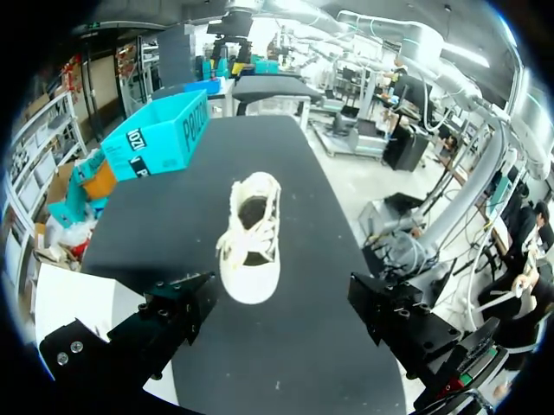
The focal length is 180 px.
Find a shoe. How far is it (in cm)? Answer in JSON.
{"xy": [250, 246], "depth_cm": 25.5}
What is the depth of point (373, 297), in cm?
7.4
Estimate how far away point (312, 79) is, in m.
3.200
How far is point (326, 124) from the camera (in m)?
2.459
